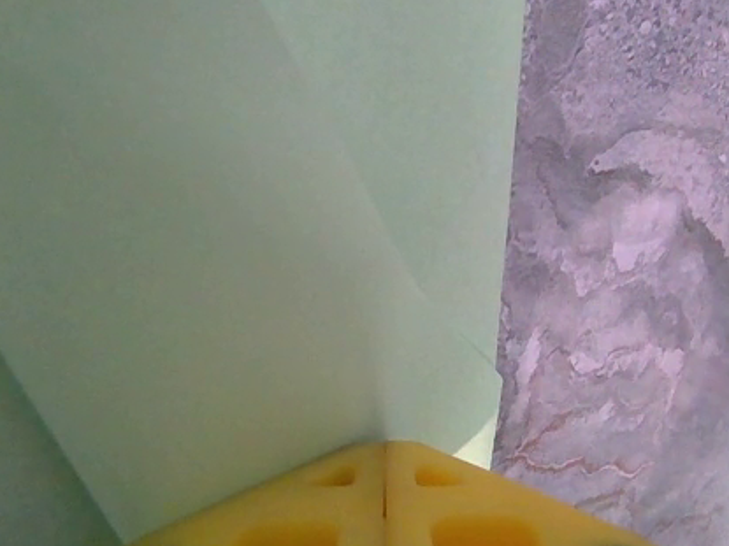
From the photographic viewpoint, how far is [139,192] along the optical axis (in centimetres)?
6.0

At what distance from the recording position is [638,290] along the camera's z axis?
0.442ft

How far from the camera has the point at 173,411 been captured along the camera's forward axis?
7.0 cm

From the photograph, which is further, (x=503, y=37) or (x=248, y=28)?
(x=503, y=37)

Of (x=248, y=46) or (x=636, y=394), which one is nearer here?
(x=248, y=46)

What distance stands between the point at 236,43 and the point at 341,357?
3.9 cm

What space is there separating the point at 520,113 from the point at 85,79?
60 mm

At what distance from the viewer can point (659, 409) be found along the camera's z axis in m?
0.160

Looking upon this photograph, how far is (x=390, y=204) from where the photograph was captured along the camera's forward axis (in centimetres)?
8.1

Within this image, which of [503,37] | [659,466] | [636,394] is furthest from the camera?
[659,466]

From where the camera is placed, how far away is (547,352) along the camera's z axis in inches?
4.66

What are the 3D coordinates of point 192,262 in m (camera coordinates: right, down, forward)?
(-0.016, -0.001, 0.066)

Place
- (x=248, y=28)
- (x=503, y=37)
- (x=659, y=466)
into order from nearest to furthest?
(x=248, y=28)
(x=503, y=37)
(x=659, y=466)

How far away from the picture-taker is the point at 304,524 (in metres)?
0.073

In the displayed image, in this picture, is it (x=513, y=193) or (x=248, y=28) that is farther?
(x=513, y=193)

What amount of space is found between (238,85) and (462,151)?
3.5cm

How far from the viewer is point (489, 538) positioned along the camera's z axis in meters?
0.073

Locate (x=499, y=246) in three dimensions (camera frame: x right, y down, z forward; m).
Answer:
(0.019, -0.004, 0.099)

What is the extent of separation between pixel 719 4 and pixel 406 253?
8.5cm

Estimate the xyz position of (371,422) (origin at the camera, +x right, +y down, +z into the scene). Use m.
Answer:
(0.001, 0.019, 0.090)

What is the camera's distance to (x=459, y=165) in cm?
8.8

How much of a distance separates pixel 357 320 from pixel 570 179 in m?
0.046
